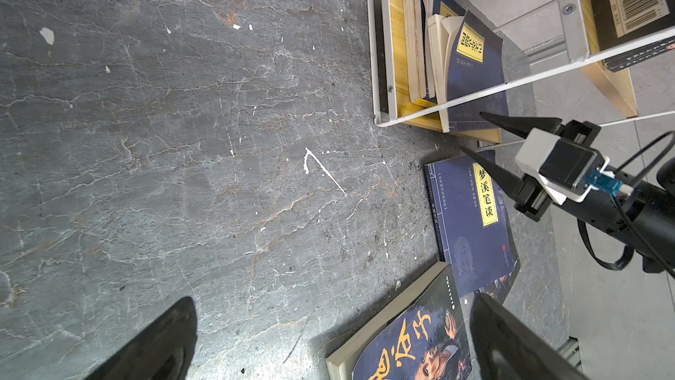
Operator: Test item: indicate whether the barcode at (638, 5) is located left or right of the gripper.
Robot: Hmm, right.
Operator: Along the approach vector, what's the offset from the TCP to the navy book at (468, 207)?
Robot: 0.276 m along the approach axis.
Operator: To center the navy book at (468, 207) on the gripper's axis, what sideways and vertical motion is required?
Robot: Move 0.205 m right and 0.163 m down.
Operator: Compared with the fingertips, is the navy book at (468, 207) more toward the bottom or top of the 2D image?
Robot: The navy book at (468, 207) is nearer the top of the 2D image than the fingertips.
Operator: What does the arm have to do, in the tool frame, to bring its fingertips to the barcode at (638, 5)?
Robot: Move 0.239 m right, 0.090 m up and 0.177 m forward.
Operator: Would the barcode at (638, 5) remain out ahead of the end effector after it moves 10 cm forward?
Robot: yep
